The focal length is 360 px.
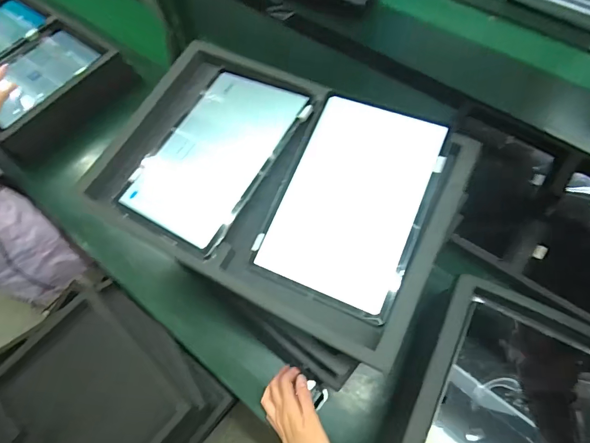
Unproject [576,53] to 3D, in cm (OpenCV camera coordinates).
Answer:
(75.5, -45.1, 98.1)

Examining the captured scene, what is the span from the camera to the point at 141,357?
24.47 inches

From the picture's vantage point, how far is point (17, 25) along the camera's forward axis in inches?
36.50

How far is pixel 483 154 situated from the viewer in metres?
0.717

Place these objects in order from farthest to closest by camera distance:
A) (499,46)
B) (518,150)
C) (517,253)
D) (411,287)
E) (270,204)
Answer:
(499,46), (518,150), (517,253), (270,204), (411,287)

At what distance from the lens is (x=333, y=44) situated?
3.127 ft

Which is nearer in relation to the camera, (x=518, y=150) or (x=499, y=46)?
(x=518, y=150)

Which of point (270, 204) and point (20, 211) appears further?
point (20, 211)

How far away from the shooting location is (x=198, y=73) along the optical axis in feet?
1.790

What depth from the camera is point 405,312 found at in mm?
370

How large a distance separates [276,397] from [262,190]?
10.95 inches

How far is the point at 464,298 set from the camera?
16.75 inches

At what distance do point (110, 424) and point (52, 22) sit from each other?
85.6 cm

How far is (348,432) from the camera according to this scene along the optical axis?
51.8 cm

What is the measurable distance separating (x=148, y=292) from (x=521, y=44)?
1175mm

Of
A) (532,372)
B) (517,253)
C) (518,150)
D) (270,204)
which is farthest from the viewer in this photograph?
(518,150)

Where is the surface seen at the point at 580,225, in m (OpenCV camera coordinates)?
(0.516, 0.006, 0.660)

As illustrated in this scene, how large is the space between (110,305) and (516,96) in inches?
43.87

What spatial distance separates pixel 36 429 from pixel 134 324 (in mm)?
206

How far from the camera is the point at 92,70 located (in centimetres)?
74.5

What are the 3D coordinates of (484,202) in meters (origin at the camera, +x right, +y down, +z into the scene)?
(0.361, -0.036, 0.691)

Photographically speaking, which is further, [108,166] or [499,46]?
[499,46]

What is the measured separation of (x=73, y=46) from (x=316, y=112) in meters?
0.738
